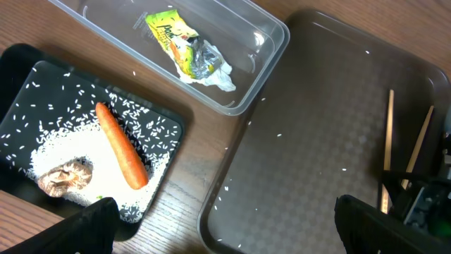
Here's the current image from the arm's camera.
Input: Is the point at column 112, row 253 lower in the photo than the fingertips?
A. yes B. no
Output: A
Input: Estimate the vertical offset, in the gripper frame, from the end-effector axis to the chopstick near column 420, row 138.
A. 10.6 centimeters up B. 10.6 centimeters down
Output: B
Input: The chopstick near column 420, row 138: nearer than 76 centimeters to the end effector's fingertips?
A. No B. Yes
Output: B
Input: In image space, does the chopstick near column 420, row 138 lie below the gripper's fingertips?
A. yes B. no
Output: B
